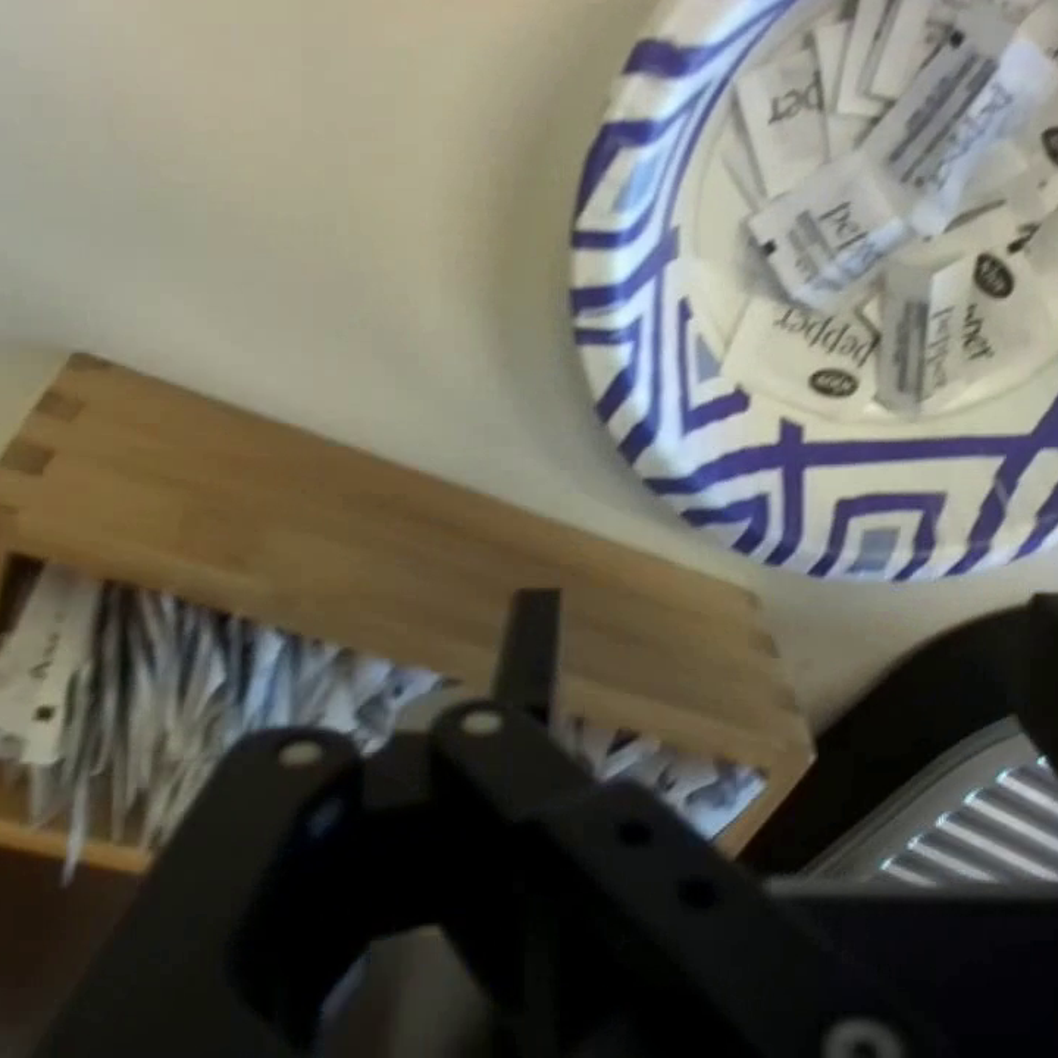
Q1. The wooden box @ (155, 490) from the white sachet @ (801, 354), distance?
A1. Close to 14.1 centimetres.

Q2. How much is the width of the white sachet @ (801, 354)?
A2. That'd be about 2.2 centimetres.

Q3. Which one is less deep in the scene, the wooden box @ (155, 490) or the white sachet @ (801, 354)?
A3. The wooden box is nearer.

